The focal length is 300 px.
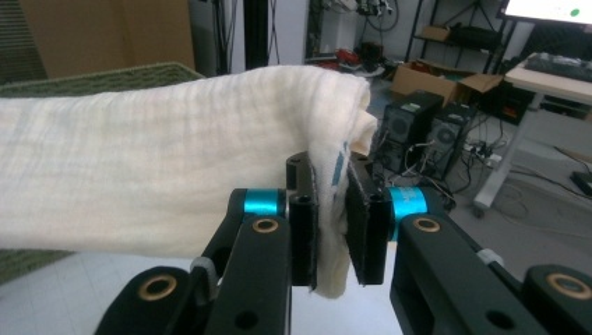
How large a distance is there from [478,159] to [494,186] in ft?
1.256

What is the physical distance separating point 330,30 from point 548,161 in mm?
2048

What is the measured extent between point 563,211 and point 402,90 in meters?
1.396

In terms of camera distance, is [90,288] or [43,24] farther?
[43,24]

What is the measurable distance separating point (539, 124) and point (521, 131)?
0.082 meters

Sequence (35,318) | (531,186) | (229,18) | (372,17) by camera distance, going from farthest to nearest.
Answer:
(372,17) > (531,186) > (229,18) > (35,318)

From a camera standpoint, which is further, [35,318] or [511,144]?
[511,144]

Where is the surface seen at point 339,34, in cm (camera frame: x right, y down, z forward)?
(41.9, -125.5, 285.9)

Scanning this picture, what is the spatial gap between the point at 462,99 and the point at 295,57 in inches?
53.45

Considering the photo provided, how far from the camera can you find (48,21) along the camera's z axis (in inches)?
54.30

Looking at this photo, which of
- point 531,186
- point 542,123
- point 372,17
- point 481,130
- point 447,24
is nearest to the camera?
point 542,123

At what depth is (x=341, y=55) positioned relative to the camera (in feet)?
9.288

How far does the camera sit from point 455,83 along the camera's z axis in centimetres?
220.6

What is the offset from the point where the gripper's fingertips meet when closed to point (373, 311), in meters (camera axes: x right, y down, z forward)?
(0.069, 0.139, 0.190)

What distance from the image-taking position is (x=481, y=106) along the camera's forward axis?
251.0cm

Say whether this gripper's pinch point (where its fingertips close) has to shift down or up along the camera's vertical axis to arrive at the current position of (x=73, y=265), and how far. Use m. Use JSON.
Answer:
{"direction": "down", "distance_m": 0.101}

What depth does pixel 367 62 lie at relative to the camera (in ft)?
9.772

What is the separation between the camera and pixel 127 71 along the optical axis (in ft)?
1.719

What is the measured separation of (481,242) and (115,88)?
1.439 meters

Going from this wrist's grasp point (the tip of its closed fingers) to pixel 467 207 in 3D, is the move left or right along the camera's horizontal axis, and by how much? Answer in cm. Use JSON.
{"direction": "right", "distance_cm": 83.6}

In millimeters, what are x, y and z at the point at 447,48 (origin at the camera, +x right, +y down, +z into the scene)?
(1457, -1141, 2895)

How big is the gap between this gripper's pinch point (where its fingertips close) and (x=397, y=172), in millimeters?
1657

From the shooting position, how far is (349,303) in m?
0.309

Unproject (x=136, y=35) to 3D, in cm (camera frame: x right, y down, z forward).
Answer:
(-84.5, -69.7, 159.7)

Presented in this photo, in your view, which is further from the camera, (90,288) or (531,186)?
(531,186)

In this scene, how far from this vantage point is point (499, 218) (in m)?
1.436

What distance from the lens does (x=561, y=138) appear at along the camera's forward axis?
1.394m
